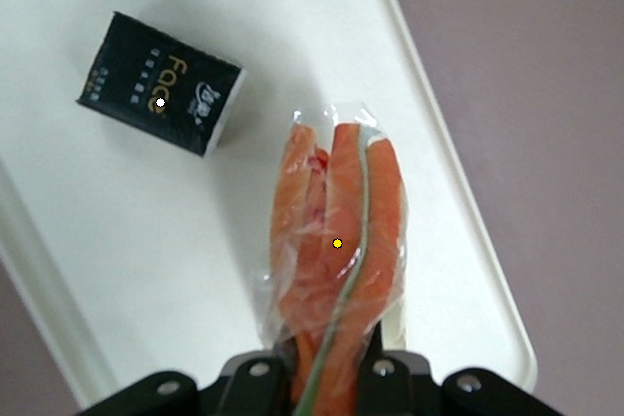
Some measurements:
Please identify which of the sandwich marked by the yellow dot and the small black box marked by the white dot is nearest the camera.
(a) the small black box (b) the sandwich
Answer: b
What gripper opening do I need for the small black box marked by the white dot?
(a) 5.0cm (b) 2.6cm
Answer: a
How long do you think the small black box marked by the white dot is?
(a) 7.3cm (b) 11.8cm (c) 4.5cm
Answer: a
